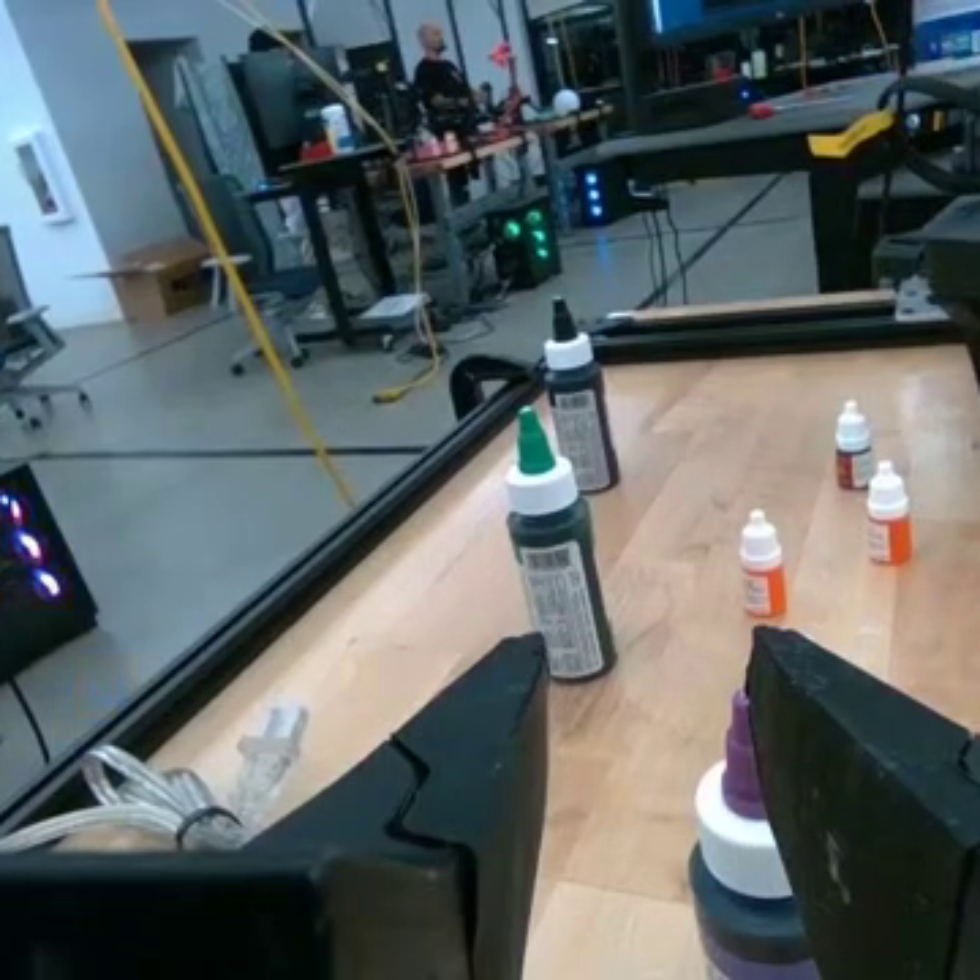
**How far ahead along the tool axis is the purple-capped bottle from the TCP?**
74 millimetres.

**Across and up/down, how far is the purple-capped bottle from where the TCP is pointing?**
Right 35 millimetres, down 111 millimetres.

